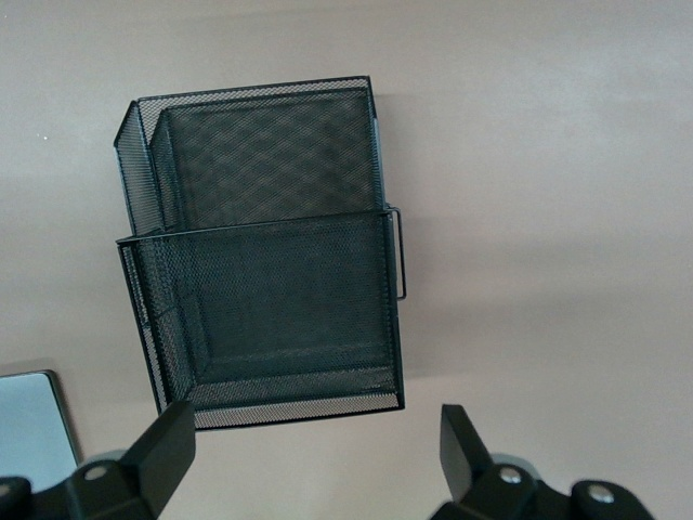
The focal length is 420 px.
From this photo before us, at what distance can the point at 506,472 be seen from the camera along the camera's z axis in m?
0.105

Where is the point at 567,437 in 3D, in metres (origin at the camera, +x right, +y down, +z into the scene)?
(0.317, 0.254, 0.602)

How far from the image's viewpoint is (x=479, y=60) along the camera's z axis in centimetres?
49.3

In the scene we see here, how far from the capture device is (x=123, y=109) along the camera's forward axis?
49.5 cm

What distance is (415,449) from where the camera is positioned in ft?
1.971

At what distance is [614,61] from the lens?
496 mm

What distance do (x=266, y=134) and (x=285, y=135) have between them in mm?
22

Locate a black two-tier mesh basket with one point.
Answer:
[270, 249]

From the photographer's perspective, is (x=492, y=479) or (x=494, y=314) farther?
(x=494, y=314)

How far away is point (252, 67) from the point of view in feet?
1.605

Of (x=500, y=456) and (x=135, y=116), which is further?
(x=500, y=456)

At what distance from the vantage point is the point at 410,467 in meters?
0.607

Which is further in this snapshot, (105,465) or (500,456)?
(500,456)

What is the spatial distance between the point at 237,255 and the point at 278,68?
0.228 m

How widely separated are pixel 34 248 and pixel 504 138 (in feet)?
1.985

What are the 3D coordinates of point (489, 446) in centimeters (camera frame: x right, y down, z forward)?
(20.4, 26.8, 60.3)

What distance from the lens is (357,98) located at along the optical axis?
49.7 cm

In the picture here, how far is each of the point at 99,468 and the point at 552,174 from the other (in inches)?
21.60
